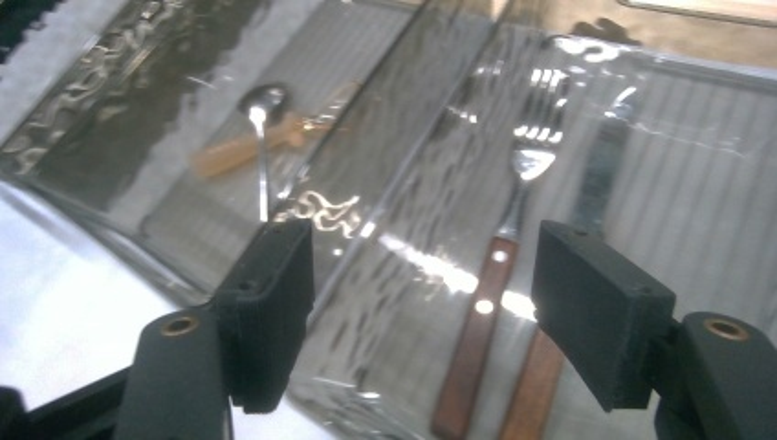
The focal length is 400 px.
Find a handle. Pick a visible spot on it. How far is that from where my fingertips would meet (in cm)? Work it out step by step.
Where the fingertips would meet: pixel (419, 243), depth ≈ 11.2 cm
Handle: pixel (451, 417), depth ≈ 17.8 cm
Ahead = object depth − fingertip depth = 17.8 − 11.2 = 6.6 cm
Right of the fingertips ≈ 2.0 cm
Down from the fingertips ≈ 8.2 cm
Total distance = √(ahead² + right² + down²) = √(6.6² + 2.0² + 8.2²) = 10.7 cm
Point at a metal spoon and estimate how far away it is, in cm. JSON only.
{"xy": [262, 103], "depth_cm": 28.4}
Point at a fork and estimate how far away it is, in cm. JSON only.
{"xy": [537, 132], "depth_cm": 23.9}
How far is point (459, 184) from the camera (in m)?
0.222
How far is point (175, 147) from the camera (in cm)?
27.9
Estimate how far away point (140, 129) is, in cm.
25.4
